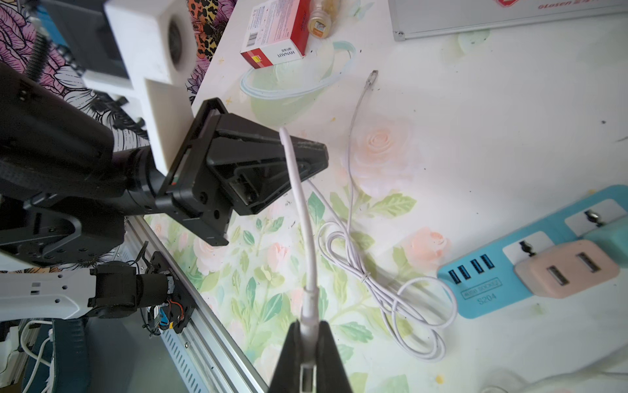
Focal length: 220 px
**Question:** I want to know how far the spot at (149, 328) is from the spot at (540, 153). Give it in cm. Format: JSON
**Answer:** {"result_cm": 72.3}

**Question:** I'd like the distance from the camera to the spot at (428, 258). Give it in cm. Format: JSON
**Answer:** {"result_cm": 26.5}

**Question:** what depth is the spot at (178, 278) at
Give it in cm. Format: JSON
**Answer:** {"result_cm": 48.6}

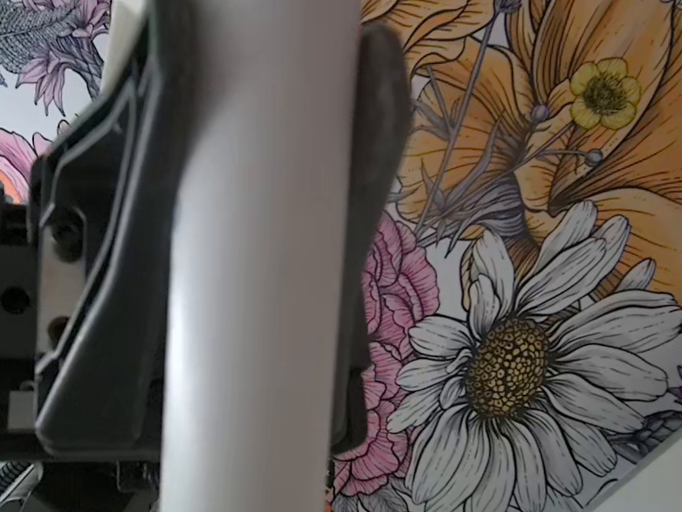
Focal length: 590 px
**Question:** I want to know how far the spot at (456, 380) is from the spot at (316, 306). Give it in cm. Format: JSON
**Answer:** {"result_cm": 58.0}

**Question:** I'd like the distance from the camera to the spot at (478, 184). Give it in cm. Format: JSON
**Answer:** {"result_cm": 61.6}

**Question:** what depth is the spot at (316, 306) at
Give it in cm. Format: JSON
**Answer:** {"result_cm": 8.2}

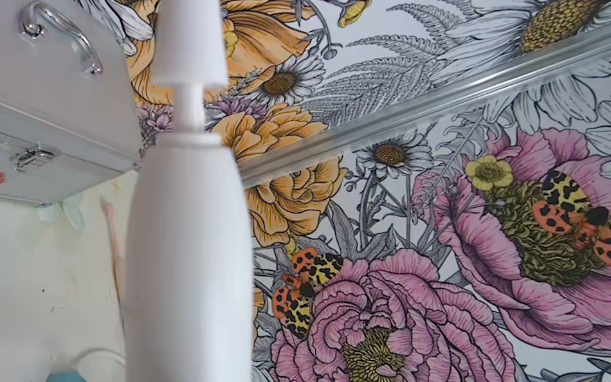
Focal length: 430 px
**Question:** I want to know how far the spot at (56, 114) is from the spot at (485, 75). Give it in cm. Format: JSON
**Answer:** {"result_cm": 72.2}

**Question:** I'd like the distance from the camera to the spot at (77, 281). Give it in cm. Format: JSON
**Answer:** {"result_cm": 51.9}

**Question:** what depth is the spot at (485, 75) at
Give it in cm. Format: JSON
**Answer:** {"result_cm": 84.1}

